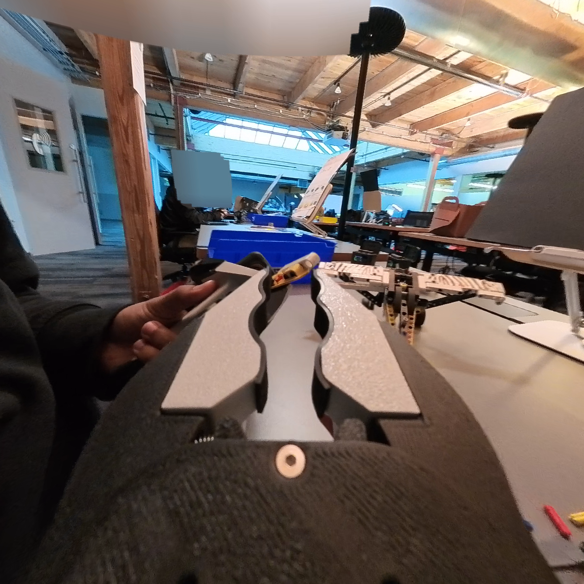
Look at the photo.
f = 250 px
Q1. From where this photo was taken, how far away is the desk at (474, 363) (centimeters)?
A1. approx. 31.8cm

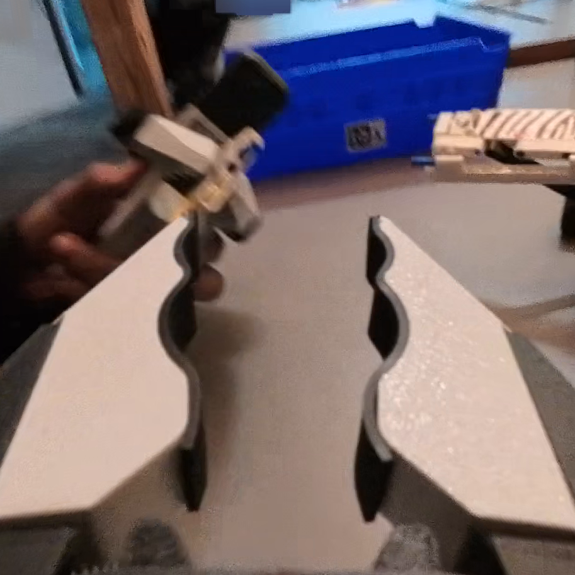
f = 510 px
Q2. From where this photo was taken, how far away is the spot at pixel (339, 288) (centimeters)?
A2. approx. 34.7cm

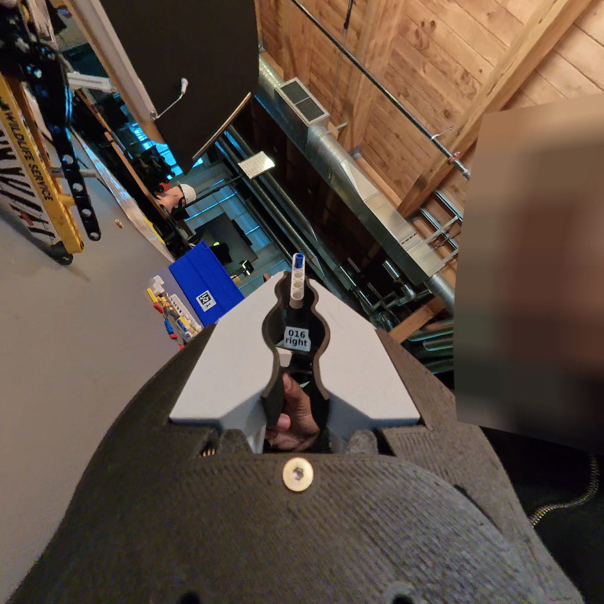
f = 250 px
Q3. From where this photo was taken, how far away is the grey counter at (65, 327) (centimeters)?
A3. approx. 14.2cm

